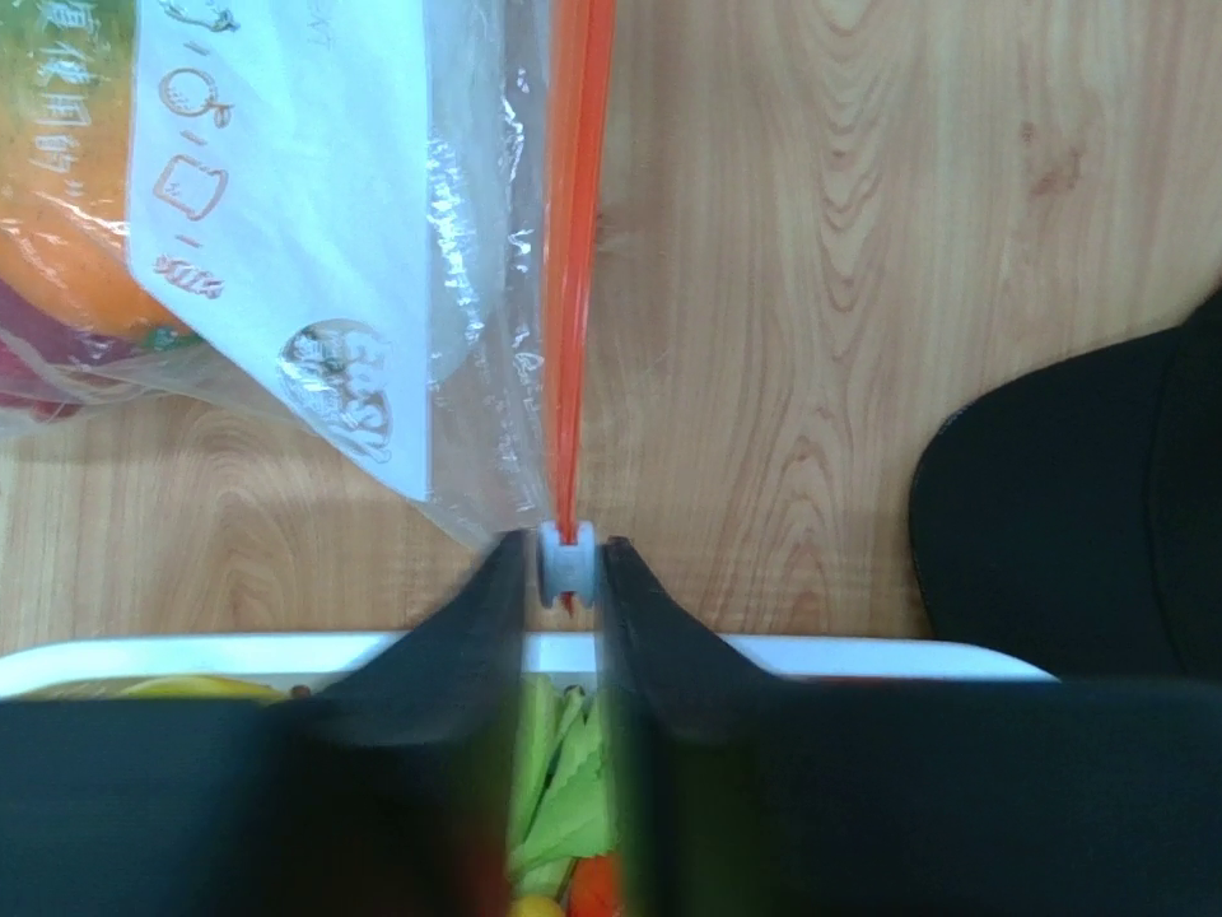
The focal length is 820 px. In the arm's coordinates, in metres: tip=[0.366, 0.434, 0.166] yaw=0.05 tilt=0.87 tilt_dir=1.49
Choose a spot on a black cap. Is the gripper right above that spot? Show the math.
Black cap: pixel (1157, 517)
Spot straight below the gripper: (562, 550)
Gap right in the picture: about 0.212 m
Gap up in the picture: about -0.008 m, ignoring height (the point only appears above the landing spot because of the viewpoint)
Picture right, in the arm's axes = (cos(yaw), sin(yaw)) = (cos(0.05), sin(0.05)) = (0.999, 0.050)
Picture up, in the arm's axes = (-sin(yaw), cos(yaw)) = (-0.050, 0.999)
Move = gap right * picture right + gap up * picture up = 0.212 * (0.999, 0.050) + (-0.008) * (-0.050, 0.999) = (0.212, 0.003) m
New position = tip + move = (0.366, 0.434) + (0.212, 0.003) = (0.578, 0.437) m
Distance to move = sqrt(0.212^2 + 0.003^2) = 0.212 m
Lined up (within 0.02 m)? 0.212 >= 0.02, so no
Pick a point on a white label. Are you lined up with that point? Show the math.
White label: pixel (279, 231)
Spot straight below the gripper: (562, 550)
Gap right in the picture: about -0.050 m
Gap up in the picture: about 0.058 m
Picture right, in the arm's axes = (cos(yaw), sin(yaw)) = (cos(0.05), sin(0.05)) = (0.999, 0.050)
Picture up, in the arm's axes = (-sin(yaw), cos(yaw)) = (-0.050, 0.999)
Move = gap right * picture right + gap up * picture up = -0.050 * (0.999, 0.050) + 0.058 * (-0.050, 0.999) = (-0.053, 0.055) m
New position = tip + move = (0.366, 0.434) + (-0.053, 0.055) = (0.313, 0.489) m
Distance to move = sqrt((-0.053)^2 + 0.055^2) = 0.076 m
Lined up (within 0.02 m)? 0.076 >= 0.02, so no
